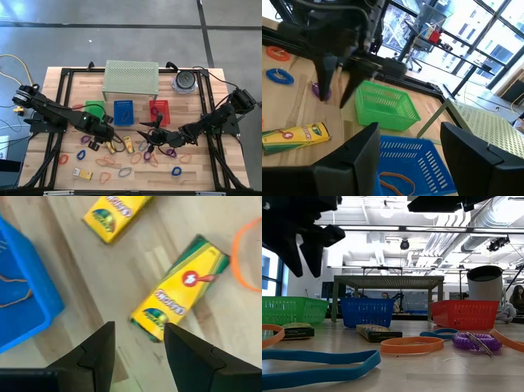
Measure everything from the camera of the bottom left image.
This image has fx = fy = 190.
Query: How long is the crayon packet @ (179,293) please, in cm?
Result: 9.8cm
Query: Hey, how wide's the crayon packet @ (179,293), in cm?
Result: 3.7cm
